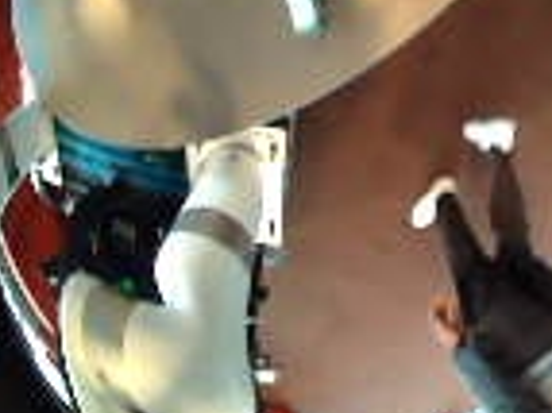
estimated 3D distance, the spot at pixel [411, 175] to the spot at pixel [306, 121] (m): 0.477
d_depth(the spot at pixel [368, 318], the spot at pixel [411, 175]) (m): 0.580
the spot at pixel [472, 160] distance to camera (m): 1.055
